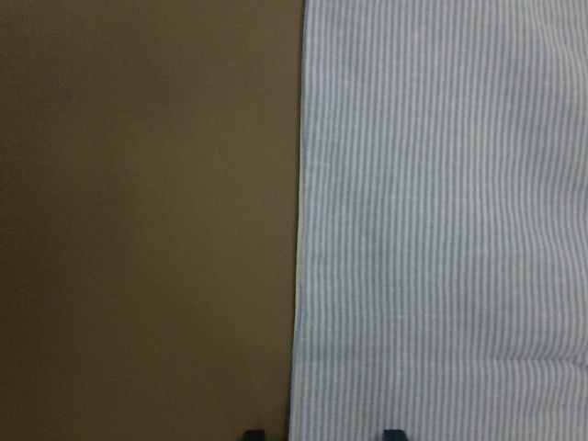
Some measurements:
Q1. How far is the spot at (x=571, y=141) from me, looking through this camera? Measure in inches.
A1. About 6.3 inches from the camera.

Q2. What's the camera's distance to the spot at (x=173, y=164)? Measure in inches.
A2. The depth is 6.1 inches.

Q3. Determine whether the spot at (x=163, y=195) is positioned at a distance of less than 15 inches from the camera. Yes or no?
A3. Yes.

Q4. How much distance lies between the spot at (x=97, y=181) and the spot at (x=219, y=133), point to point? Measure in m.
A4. I'd say 0.047 meters.

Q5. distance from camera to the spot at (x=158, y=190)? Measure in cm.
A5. Close to 15.4 centimeters.

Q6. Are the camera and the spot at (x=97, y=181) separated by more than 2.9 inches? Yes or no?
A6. Yes.

